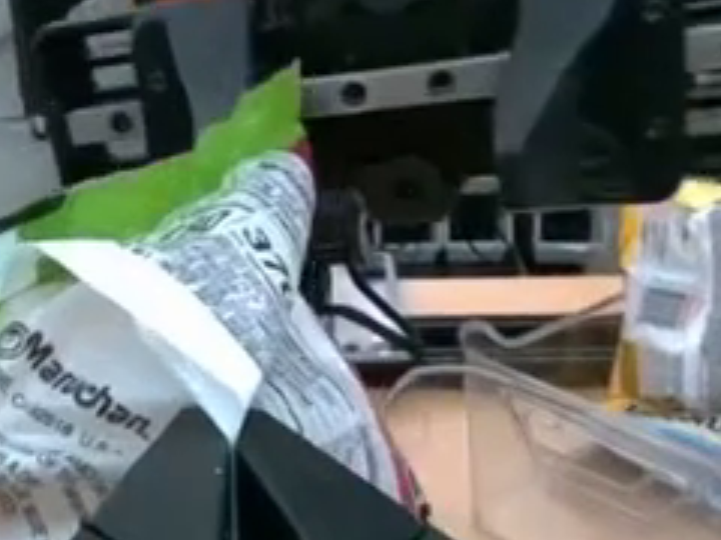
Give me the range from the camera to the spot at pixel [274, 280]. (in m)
About 0.129 m from the camera.
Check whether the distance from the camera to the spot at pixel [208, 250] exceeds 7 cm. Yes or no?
Yes.
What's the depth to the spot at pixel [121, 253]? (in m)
Looks like 0.118 m.
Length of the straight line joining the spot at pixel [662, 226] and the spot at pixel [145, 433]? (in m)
About 0.519 m.
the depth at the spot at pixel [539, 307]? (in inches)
It's roughly 31.0 in from the lens.
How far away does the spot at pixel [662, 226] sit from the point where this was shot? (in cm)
Estimated at 59.5 cm.
